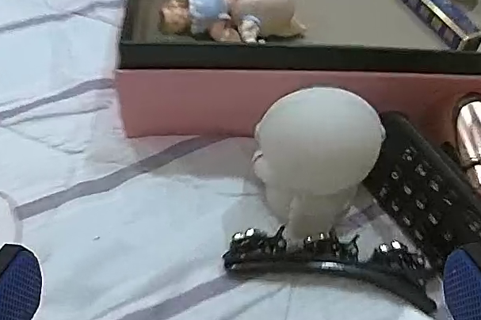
**Question:** If the gripper ignored the item closer to the image's bottom edge, which of the black hair clip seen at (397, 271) or the figurine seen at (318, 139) would it pick?
**Answer:** The figurine.

**Question:** To swap the places of the black hair clip and the figurine, which way in the image must the figurine move, left or right?
**Answer:** Right.

**Question:** If the figurine stays put and the black hair clip is nudged so they separate, which way is the black hair clip nudged, left or right, as the camera sees it?
**Answer:** Right.

**Question:** If pixels are streamed from the bottom row upward, does the black hair clip arrive after the figurine?
**Answer:** No.

